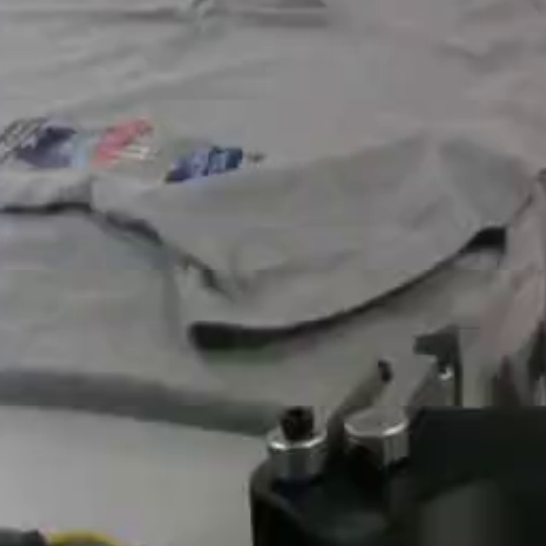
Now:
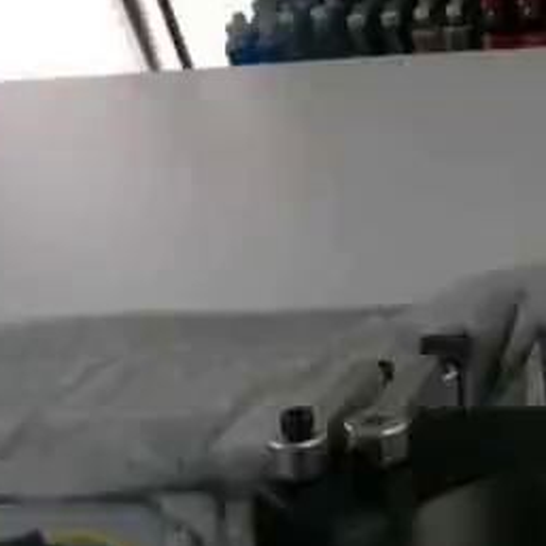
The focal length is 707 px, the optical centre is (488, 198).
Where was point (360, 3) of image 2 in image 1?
out of view
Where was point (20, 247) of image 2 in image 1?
out of view
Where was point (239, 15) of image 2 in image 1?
out of view
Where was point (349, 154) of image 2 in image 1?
out of view
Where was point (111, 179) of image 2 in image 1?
out of view
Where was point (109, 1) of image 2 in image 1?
out of view
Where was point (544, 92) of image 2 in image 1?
out of view
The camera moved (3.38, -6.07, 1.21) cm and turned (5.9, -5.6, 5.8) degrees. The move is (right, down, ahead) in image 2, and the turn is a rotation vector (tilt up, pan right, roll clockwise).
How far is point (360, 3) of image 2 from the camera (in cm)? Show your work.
Same point in image 1: out of view, so can't triangulate
Depth by eye ≈ 154.7 cm
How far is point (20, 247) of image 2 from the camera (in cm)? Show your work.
Same point in image 1: out of view, so can't triangulate
Depth by eye ≈ 48.5 cm
